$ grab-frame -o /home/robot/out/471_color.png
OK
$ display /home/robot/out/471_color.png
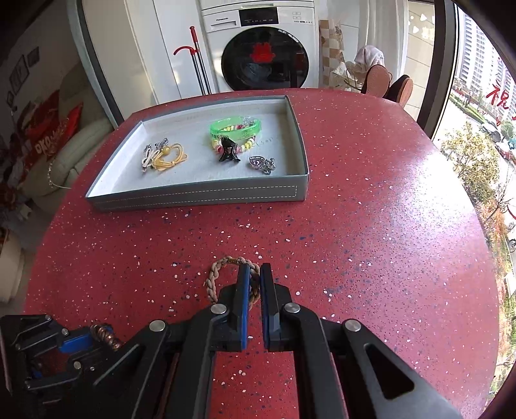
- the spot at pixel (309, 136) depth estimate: 26.7 cm
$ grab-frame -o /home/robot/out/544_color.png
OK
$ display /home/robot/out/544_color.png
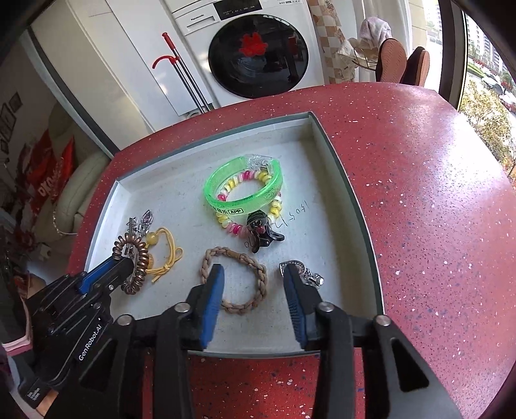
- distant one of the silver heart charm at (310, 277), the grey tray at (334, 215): the grey tray
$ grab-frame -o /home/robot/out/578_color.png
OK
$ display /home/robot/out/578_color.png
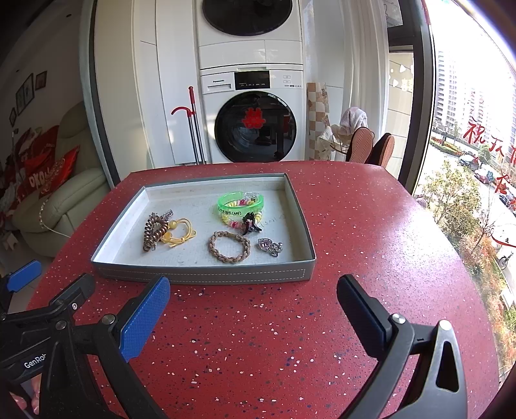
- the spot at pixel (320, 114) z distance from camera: 107.7 cm
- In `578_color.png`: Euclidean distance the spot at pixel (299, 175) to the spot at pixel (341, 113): 103.6 cm
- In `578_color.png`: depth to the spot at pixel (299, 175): 42.7 cm
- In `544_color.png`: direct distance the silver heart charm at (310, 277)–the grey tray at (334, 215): 5.6 cm
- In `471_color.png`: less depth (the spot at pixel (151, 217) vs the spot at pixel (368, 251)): the spot at pixel (368, 251)
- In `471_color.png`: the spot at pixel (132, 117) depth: 45.4 cm
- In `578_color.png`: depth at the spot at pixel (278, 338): 16.5 cm
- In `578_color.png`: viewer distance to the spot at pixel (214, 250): 24.9 cm
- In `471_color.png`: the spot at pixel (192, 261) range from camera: 17.6 cm
